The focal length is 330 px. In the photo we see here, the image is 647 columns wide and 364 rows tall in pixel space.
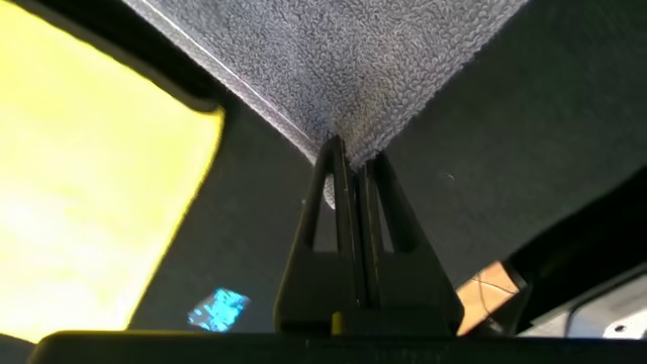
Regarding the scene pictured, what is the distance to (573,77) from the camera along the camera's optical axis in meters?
0.134

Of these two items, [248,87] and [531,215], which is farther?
[531,215]

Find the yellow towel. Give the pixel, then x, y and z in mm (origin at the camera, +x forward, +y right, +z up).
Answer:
(91, 192), at (173, -120, -6)

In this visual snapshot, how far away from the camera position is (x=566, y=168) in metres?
0.158

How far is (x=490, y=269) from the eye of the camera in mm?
203

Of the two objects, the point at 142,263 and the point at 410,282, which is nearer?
the point at 410,282

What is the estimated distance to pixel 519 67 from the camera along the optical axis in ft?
0.439

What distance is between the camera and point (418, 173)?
16.3cm

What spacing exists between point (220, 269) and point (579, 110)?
20.5 centimetres

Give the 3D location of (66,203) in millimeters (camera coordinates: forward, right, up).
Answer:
(178, -138, -13)

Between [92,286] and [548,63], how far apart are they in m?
0.289

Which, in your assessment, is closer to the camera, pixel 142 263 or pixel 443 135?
pixel 443 135

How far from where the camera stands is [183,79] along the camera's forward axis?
139 mm

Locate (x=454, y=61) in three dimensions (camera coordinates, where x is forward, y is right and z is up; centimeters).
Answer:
(13.4, 5.7, 4.9)

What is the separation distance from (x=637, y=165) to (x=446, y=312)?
0.156 meters

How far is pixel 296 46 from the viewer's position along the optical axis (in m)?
0.133

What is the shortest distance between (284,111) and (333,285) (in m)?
0.089

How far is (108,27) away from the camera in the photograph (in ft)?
0.421
